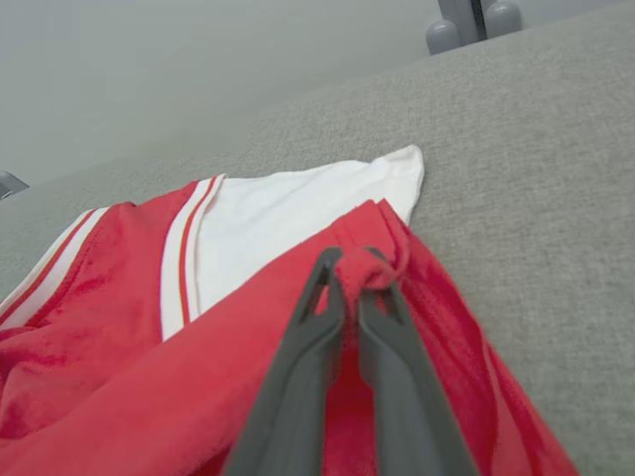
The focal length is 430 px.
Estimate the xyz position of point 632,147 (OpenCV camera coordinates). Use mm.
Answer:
(116, -33, 144)

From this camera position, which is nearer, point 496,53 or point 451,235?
point 451,235

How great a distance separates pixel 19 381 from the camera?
19.2 centimetres

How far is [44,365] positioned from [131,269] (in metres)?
0.06

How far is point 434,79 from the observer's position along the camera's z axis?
0.790 feet

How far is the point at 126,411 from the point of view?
132 mm

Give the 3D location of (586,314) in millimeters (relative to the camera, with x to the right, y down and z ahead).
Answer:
(79, 22, 118)

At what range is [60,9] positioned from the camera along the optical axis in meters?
0.60

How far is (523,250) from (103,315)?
183 mm

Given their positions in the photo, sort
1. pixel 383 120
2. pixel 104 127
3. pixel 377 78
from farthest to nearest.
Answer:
pixel 104 127 → pixel 377 78 → pixel 383 120

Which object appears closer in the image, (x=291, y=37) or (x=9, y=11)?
(x=291, y=37)

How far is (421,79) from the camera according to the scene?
24.8 centimetres

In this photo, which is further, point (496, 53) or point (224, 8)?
point (224, 8)

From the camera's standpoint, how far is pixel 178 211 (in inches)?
9.20

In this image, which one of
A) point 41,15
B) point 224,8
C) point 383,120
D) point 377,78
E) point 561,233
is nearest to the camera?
point 561,233

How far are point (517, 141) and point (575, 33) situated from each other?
94mm

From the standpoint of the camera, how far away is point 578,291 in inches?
4.82

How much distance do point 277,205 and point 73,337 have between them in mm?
110

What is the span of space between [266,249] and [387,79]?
152mm

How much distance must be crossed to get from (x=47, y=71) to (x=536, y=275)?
810 mm

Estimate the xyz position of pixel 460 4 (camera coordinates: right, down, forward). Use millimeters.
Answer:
(167, -273, 477)

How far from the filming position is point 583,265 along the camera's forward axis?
0.13 m

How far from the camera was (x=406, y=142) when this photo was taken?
0.20 m
